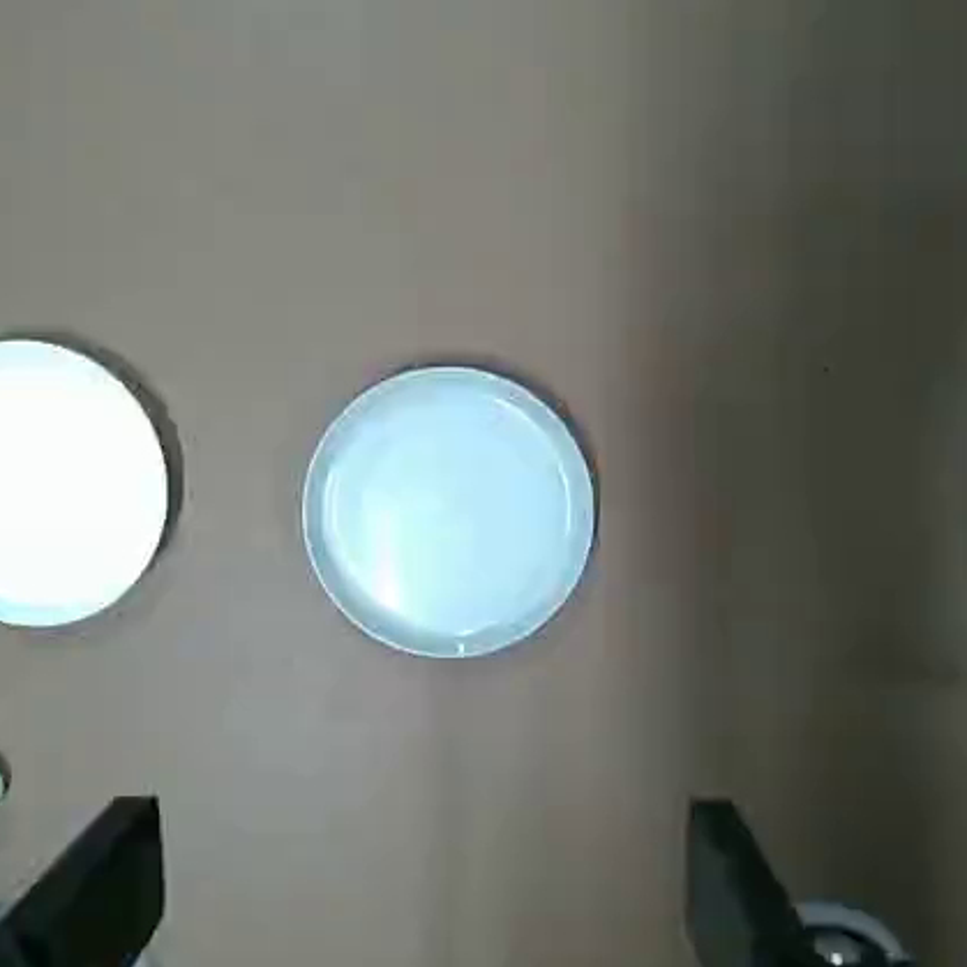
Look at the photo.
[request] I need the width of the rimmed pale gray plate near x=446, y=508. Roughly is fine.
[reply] 19 cm
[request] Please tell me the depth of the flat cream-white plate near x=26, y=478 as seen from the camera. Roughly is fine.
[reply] 58 cm
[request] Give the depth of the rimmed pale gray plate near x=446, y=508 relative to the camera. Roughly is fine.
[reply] 58 cm
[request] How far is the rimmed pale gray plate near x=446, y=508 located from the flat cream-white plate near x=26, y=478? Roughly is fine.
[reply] 27 cm
